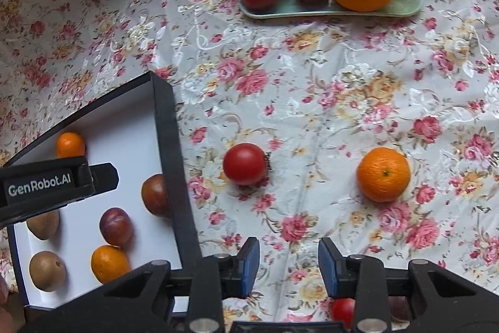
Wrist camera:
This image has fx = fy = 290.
Which horizontal direction in the frame leads the heaped plate @ x=408, y=5 to the loose tomato @ x=244, y=164?
Options: left | right
left

On the screen, to get to the heaped plate @ x=408, y=5, which vertical direction does the loose tomato @ x=244, y=164 need to take?
Options: up | down
up

The loose tangerine is the target. Which way does the loose tomato @ x=244, y=164 have to move in the image to reach it, right or left?
Options: right | left
right

